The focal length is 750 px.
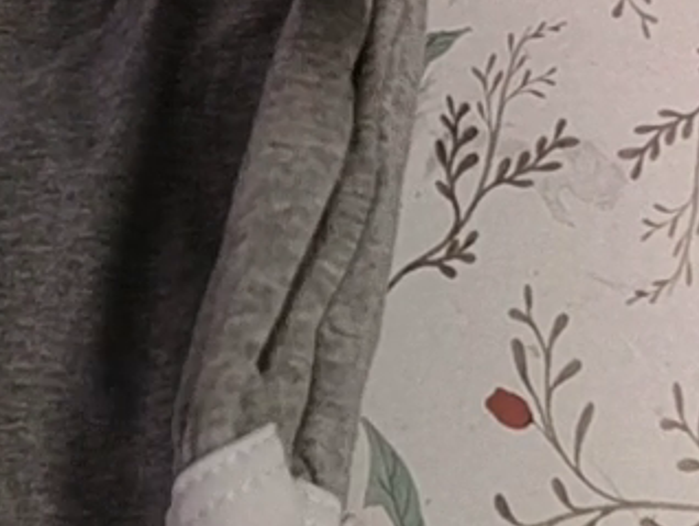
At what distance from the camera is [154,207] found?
0.167 m

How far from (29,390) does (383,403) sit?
0.079 metres

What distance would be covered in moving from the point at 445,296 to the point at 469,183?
0.029 metres

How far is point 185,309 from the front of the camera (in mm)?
158

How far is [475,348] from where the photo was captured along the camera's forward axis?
0.560ft

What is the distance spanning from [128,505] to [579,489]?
99mm

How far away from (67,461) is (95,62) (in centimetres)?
10.1

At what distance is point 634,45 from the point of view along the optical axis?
7.55 inches

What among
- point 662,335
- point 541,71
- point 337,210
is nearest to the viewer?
point 337,210

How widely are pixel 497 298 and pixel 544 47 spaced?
0.070 meters

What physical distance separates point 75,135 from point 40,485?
0.085 metres

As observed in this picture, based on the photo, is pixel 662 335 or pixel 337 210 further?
pixel 662 335

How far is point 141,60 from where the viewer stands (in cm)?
17.9

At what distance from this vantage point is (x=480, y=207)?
0.180 meters

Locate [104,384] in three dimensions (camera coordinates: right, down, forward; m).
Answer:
(-0.052, 0.026, 0.152)

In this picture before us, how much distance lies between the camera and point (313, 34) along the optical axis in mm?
128

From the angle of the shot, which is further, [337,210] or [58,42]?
[58,42]

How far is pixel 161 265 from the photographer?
16.2cm

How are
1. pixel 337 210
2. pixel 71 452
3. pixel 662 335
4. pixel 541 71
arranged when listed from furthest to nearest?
1. pixel 541 71
2. pixel 662 335
3. pixel 71 452
4. pixel 337 210

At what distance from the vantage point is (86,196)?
0.554 ft

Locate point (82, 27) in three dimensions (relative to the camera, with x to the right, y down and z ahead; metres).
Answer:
(-0.071, -0.065, 0.188)

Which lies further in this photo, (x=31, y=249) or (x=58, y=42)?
(x=58, y=42)

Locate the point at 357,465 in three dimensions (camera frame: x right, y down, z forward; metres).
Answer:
(0.002, 0.045, 0.164)
